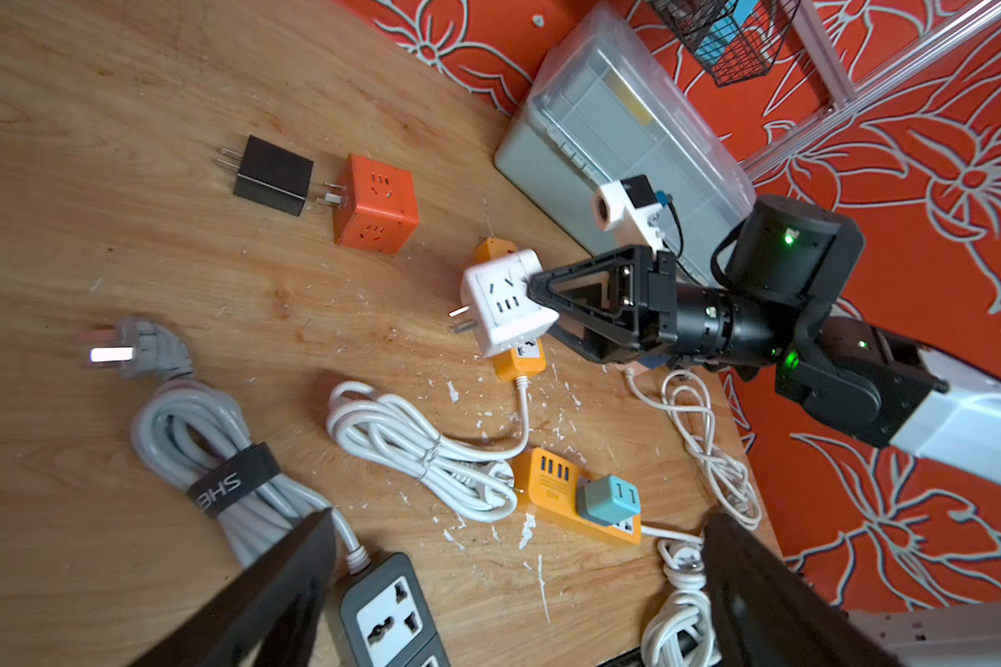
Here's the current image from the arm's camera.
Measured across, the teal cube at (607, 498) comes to 6 cm.
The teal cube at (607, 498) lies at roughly 35 cm from the camera.
